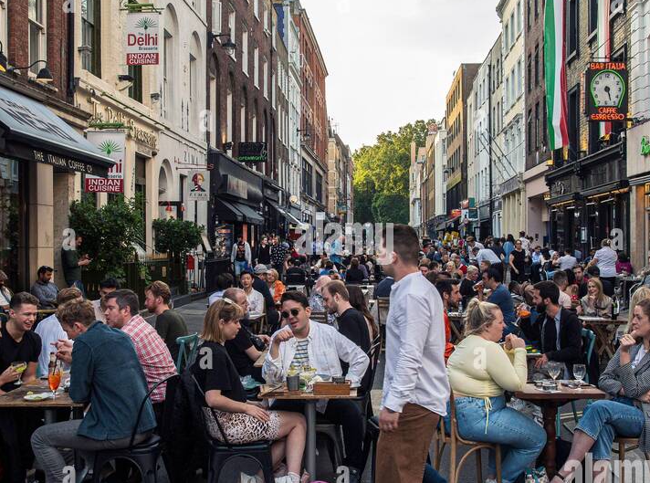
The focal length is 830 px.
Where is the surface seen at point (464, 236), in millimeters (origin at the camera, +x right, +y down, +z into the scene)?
(10500, -377, 62089)

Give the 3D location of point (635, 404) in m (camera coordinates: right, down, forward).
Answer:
(2.46, 1.29, 6.43)

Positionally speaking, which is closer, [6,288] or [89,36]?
[6,288]

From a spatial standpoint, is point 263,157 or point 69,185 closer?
point 69,185

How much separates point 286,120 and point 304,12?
15026mm

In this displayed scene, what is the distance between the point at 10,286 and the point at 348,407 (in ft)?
36.0

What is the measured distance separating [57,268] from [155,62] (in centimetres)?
578

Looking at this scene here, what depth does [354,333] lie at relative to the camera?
8.00 meters

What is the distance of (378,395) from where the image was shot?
413 inches

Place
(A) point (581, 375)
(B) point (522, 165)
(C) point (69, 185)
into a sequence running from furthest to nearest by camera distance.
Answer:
(B) point (522, 165) > (C) point (69, 185) > (A) point (581, 375)

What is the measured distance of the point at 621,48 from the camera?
27259mm

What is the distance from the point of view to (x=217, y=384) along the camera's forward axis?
19.7 ft

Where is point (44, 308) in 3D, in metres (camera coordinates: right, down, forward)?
(-4.94, 1.18, 14.63)

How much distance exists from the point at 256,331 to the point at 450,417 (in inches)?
282

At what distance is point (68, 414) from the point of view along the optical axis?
686 centimetres

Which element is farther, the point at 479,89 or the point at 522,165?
the point at 479,89

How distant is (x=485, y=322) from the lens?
613 centimetres

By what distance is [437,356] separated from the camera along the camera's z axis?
5.10m

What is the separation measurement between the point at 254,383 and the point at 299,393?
1.60 meters

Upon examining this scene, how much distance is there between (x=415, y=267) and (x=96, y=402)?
2528 mm

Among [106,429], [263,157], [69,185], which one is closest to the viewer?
[106,429]

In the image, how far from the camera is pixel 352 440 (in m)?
6.87

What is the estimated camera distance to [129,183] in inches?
847
